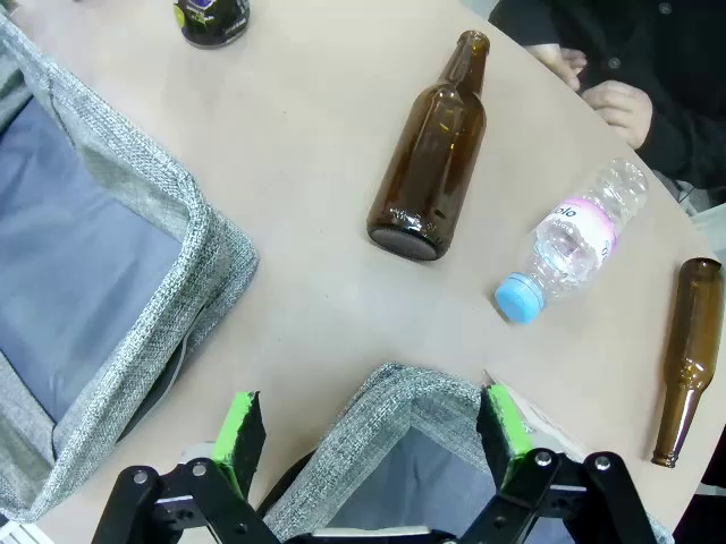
The spot at <182, 322> is how far from the camera?
The depth is 18.1 cm.
Is the distance from the camera to the spot at <99, 79> smaller than the distance from the camera to the spot at <175, 179>? Yes or no?
No.
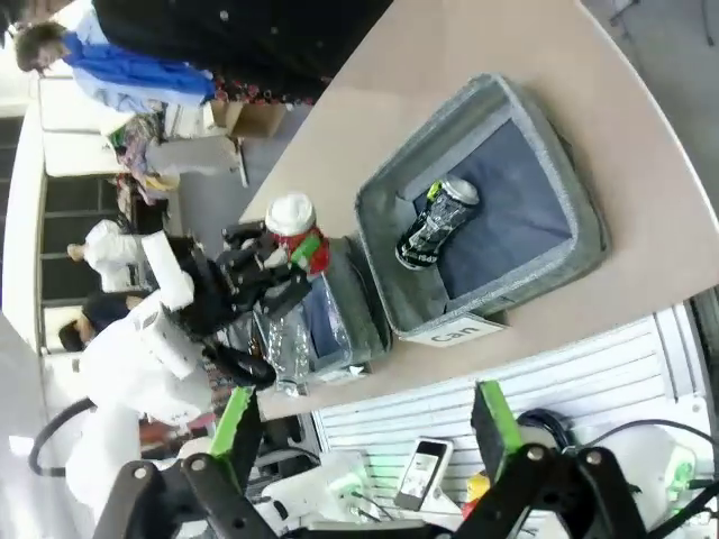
The spot at <695, 133> is how far from the camera?
The depth is 78.0 cm.
Is the distance from the camera to the spot at <566, 464> smaller than the distance from the camera to the spot at <469, 356>? Yes or no?
Yes.
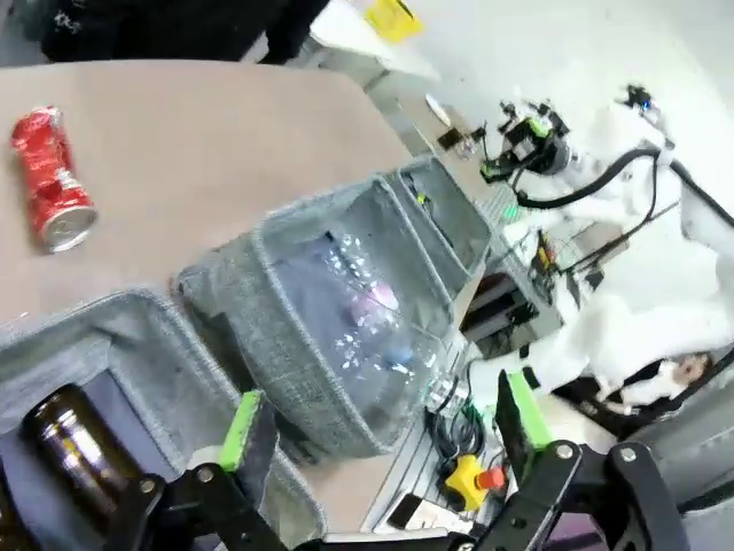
The spot at <471, 119> is how far from the camera?
The depth is 281.1 cm.
Is the distance from the camera to the spot at <429, 168> smaller than the distance from the camera to the spot at <142, 83>? Yes or no?
No.
